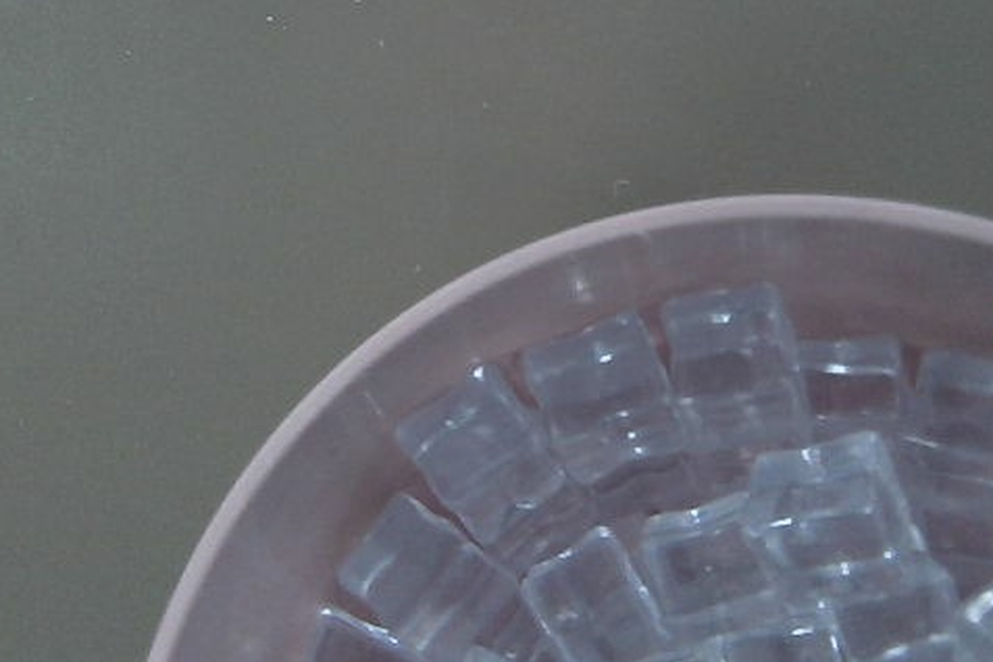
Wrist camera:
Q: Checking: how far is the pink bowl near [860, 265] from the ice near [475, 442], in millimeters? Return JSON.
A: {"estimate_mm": 74}
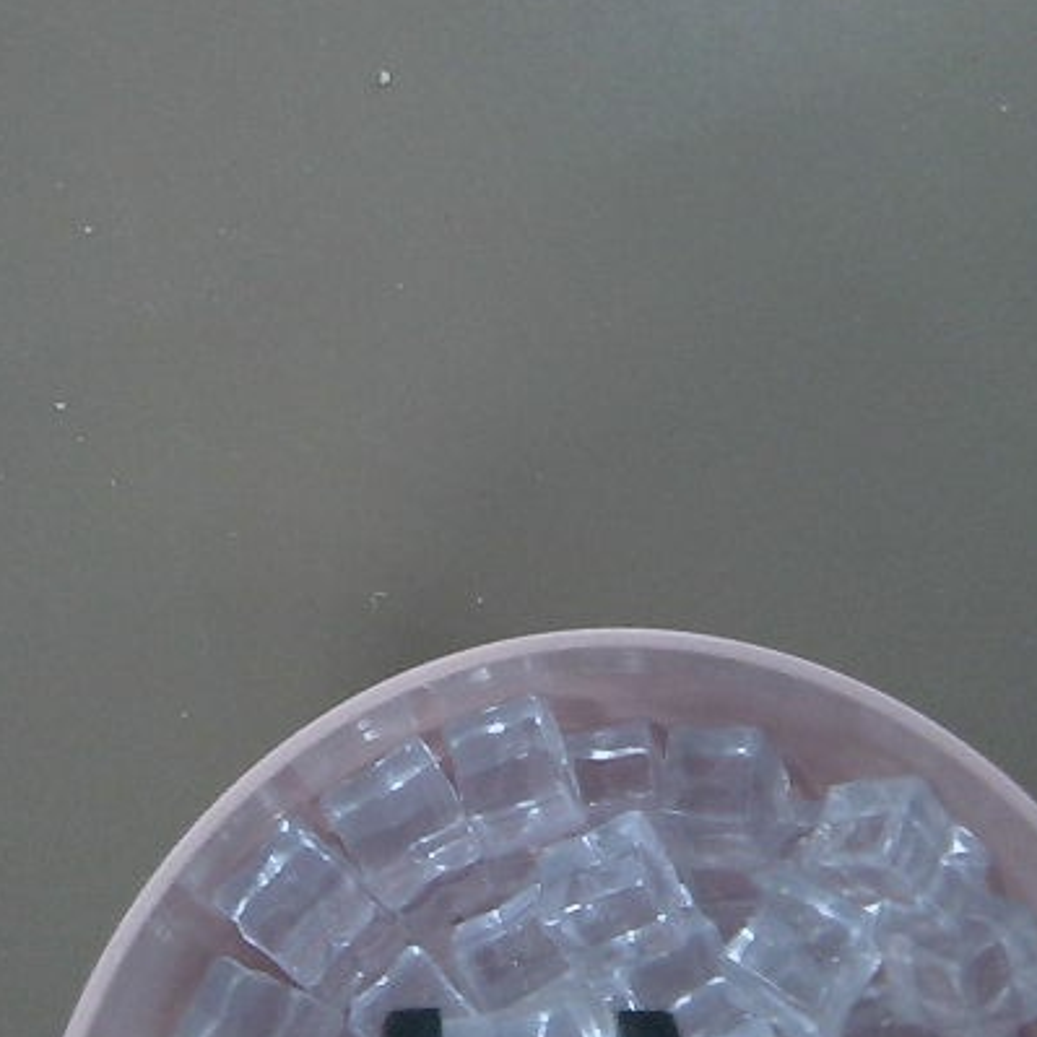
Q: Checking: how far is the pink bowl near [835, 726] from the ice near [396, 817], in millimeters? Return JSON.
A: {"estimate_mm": 86}
